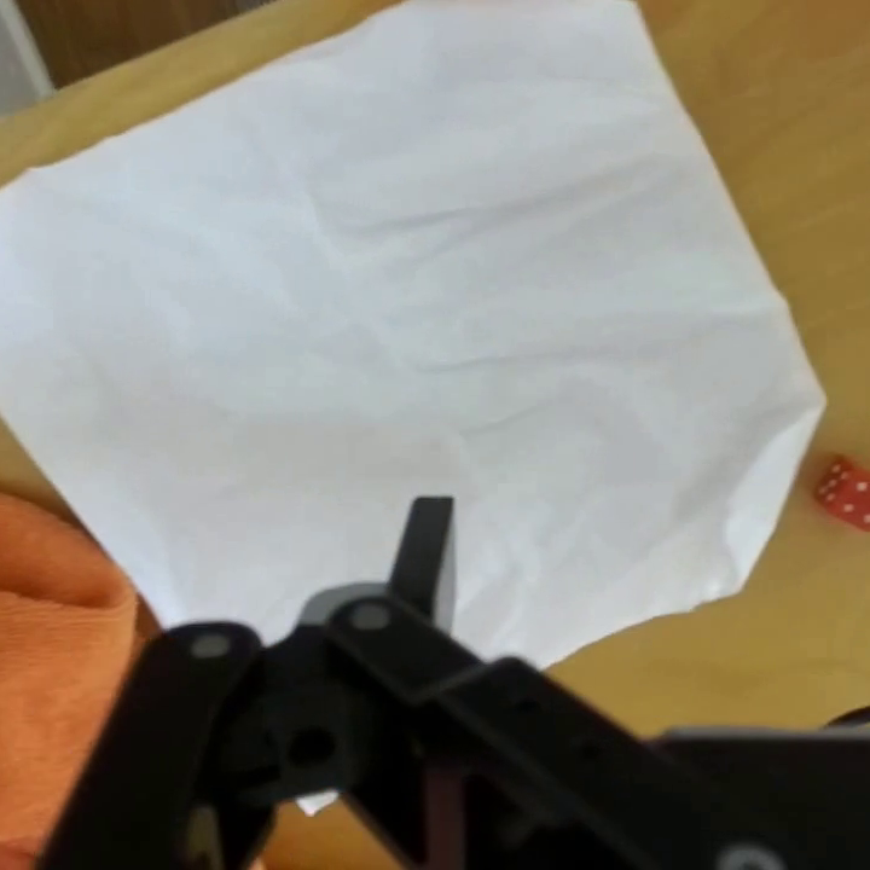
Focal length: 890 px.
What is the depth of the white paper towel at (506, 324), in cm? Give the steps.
Real size ≈ 20.6 cm
Opposite edges: (81, 516), (737, 221)
Size in pixels = √((737 - 81)² + (516 - 221)²) = 719 px
Depth = focal length × real size / size in pixels = 890 × 20.6 / 719 = 25.5 cm
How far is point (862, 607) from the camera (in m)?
0.28
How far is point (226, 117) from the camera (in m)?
0.24
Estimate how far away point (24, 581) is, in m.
0.26
